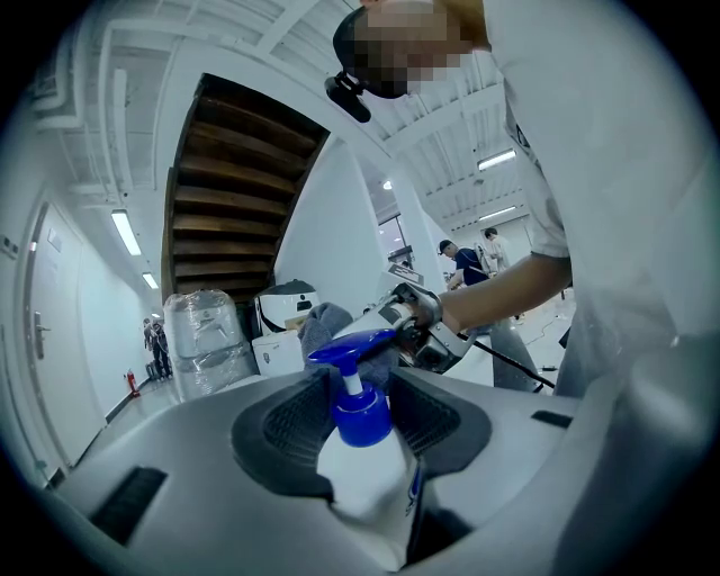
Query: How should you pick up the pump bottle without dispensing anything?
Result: Grip it around the body and keep it upright, without pressing down on the pump head.
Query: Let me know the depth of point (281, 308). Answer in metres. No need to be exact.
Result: Around 1.3 metres
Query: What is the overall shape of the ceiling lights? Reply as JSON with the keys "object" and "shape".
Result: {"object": "ceiling lights", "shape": "long, narrow bars"}
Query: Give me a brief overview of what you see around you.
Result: I'm in a bright white indoor space with long ceiling lights, a door on the left and a dark staircase seen from below. Close to me is a white pump bottle with a blue top, and a person in light-coloured clothing is leaning in with an arm reaching toward a silver and white device near a grey cloth. A few other people are in the background, along with an item wrapped in clear plastic.
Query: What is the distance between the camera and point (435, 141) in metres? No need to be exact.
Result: Around 1.7 metres
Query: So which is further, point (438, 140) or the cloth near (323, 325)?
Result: Point (438, 140)
